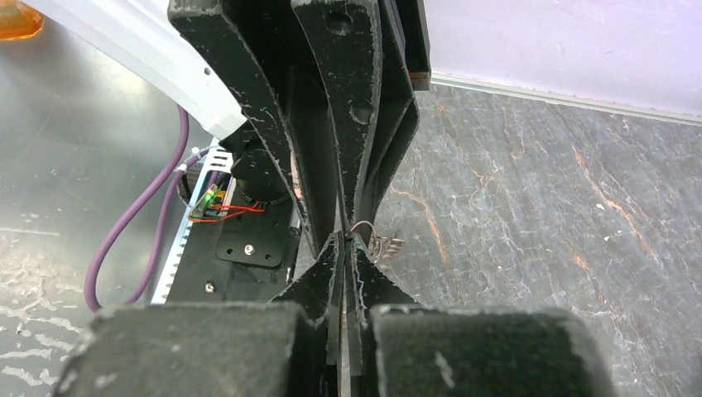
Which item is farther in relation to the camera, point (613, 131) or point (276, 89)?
point (613, 131)

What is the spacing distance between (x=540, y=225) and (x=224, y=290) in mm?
377

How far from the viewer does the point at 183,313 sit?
3.3 centimetres

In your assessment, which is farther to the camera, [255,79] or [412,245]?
[412,245]

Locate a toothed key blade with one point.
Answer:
(387, 245)

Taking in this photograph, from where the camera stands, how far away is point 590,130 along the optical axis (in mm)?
539

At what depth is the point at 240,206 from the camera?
393mm

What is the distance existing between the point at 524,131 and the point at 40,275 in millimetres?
609

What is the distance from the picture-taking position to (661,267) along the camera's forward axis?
0.432m

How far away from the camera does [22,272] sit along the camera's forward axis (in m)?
0.345

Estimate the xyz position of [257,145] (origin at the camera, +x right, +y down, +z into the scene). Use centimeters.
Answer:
(-7.7, -4.5, 30.1)

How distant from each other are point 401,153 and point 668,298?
43.8cm

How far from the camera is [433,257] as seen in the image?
0.405 meters

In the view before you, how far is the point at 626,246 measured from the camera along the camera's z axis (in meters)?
0.442

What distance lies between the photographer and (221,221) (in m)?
0.389

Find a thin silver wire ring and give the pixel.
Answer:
[365, 231]

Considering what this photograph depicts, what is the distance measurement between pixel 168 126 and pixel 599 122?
62.5 cm

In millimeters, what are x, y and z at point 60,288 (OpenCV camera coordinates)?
(-278, 85, 341)

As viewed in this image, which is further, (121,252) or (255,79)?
(121,252)
